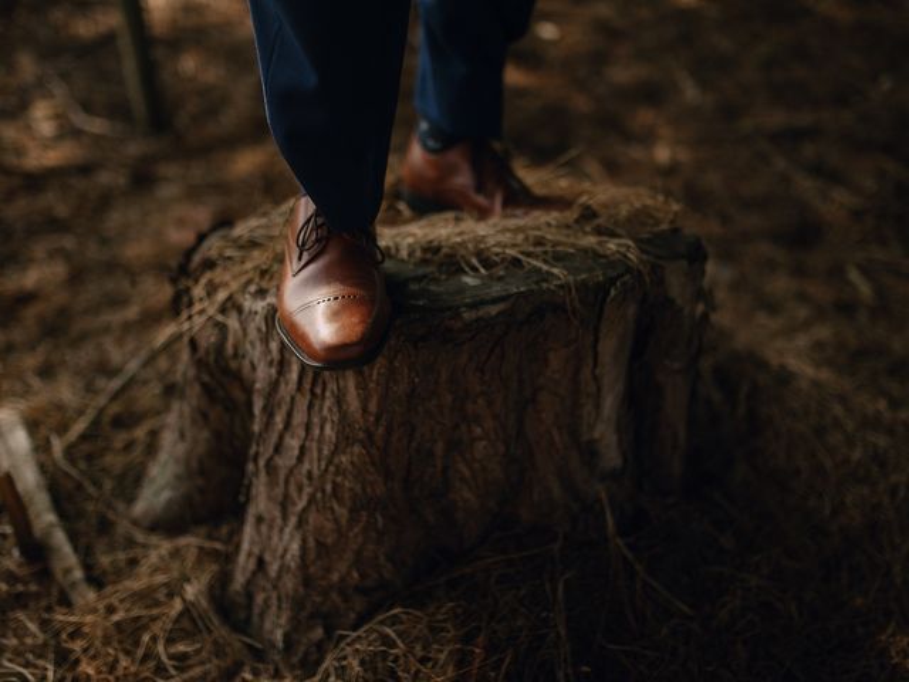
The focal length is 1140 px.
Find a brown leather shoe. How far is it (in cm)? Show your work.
Position in the image: (330, 293)
Opposite edges: (307, 196), (347, 367)
Apparent span = √((347 − 307)² + (367 − 196)²) = 176 px
True span ≈ 16.7 cm
Depth = focal length × true span ÷ apparent span = 1140 × 16.7 ÷ 176 = 108.2 cm
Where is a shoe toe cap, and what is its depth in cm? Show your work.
Position in the image: (337, 328)
Opposite edges: (291, 337), (385, 316)
Apparent span = √((385 − 291)² + (337 − 316)²) = 96 px
True span ≈ 8.9 cm
Depth = focal length × true span ÷ apparent span = 1140 × 8.9 ÷ 96 = 105.7 cm
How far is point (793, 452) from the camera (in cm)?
143.4
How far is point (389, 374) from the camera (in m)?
1.111
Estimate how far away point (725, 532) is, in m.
1.320
